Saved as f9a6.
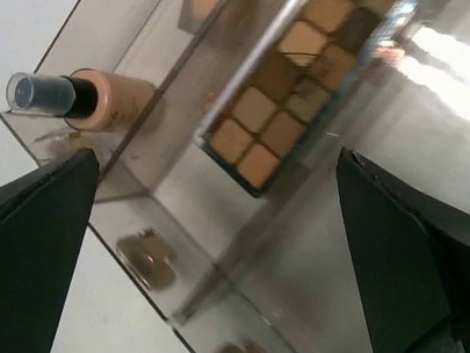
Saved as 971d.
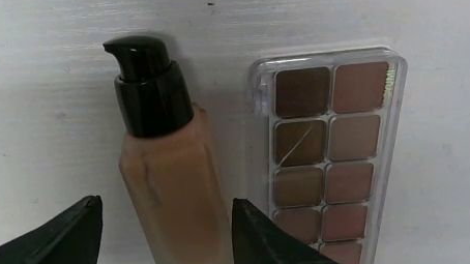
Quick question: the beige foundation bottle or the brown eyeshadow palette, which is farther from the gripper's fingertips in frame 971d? The brown eyeshadow palette.
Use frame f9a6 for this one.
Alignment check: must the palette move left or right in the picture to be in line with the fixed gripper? Left.
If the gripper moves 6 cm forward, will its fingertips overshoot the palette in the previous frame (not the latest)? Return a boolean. False
